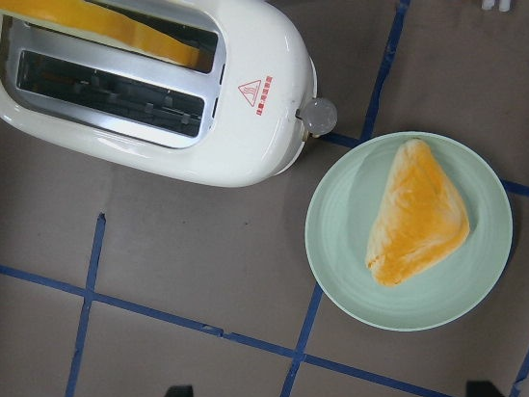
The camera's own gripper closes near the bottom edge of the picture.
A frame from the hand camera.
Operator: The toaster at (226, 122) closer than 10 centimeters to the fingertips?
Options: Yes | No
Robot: No
